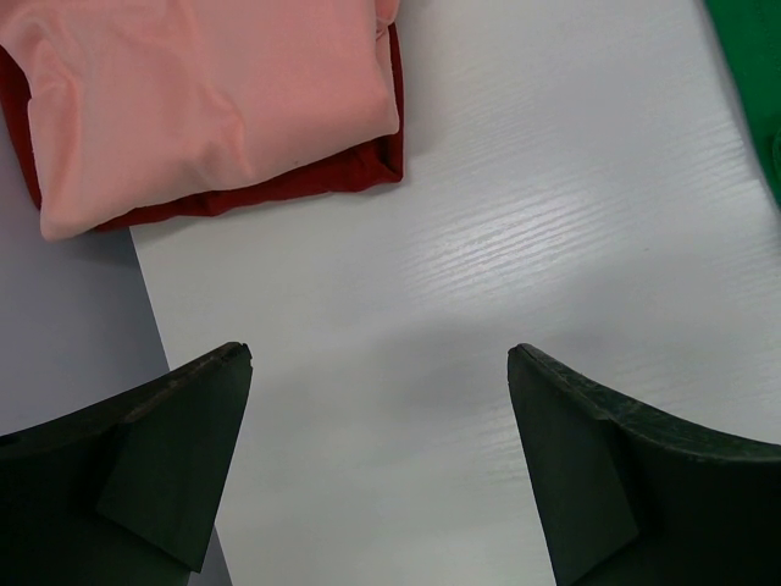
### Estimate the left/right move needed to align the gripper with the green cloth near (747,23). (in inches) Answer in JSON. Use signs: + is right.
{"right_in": 5.7}

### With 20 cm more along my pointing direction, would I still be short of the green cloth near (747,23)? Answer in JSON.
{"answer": false}

